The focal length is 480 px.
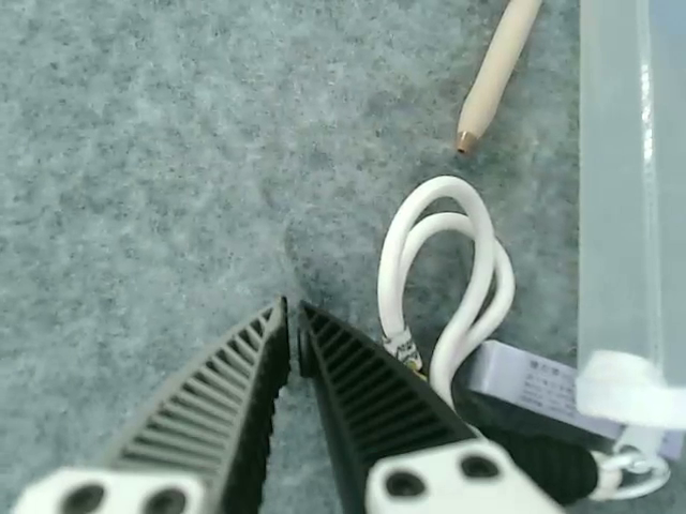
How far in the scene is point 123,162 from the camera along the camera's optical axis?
0.147 m

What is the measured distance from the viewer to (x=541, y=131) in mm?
153

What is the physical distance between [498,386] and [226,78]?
12.4 cm

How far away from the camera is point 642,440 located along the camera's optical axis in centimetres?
13.2

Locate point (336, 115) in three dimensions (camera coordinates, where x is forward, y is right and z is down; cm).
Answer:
(15.2, -0.2, -4.6)

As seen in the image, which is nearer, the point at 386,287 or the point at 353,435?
the point at 353,435

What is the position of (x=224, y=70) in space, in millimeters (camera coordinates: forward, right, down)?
(154, -37, -61)

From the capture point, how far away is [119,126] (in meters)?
0.149

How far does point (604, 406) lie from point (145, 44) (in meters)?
0.168

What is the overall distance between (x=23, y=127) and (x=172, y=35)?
5.4 cm

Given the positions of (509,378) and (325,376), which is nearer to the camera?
(325,376)

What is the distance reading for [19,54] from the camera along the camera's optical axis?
151mm

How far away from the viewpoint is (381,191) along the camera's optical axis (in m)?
0.147

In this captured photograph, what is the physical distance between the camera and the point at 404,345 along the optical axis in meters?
0.138

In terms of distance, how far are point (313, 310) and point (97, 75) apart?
0.334ft

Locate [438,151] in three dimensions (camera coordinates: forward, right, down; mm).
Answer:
(150, 30, -34)

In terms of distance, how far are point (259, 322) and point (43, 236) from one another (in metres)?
0.073

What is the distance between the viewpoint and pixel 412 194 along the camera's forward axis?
5.62 inches

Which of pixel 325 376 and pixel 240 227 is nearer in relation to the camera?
pixel 325 376

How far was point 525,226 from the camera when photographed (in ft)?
0.481

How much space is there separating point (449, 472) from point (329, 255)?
81 millimetres
